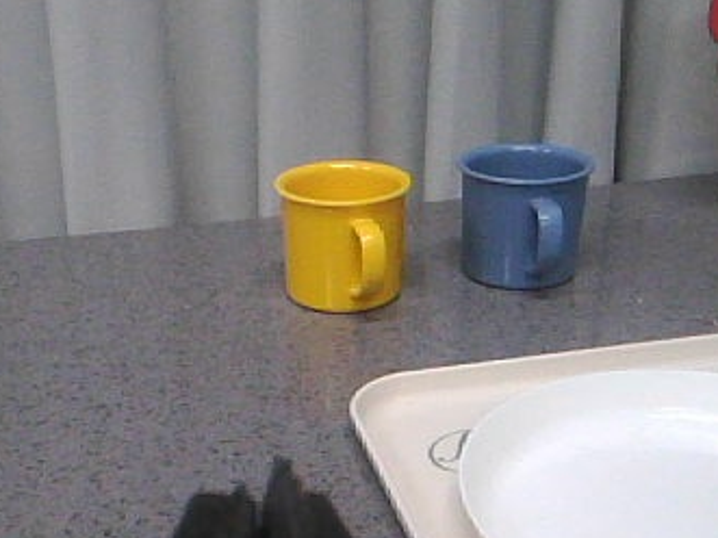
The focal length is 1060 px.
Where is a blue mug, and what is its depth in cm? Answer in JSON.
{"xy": [519, 189], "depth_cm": 58.3}
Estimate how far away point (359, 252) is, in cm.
57.1
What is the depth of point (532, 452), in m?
0.442
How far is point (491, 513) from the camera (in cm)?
40.1
